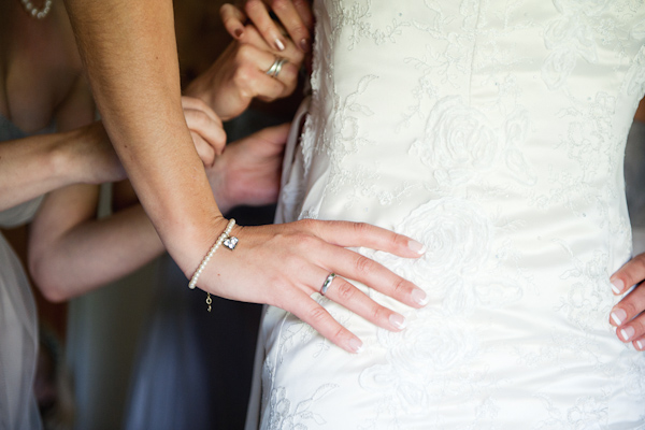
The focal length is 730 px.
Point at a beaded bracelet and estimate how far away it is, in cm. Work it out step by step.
Position in the image: (210, 254)
Endpoints: (194, 288), (234, 220)
Span in the image = sqrt((234 - 194)^2 + (288 - 220)^2) = 79 px
Physical span ≈ 5.8 cm
Distance from the camera = focal length * physical span / span in the image = 730 * 5.8 / 79 = 53.6 cm
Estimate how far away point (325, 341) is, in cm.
49.9
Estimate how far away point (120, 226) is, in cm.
75.9
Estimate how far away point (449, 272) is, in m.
0.48
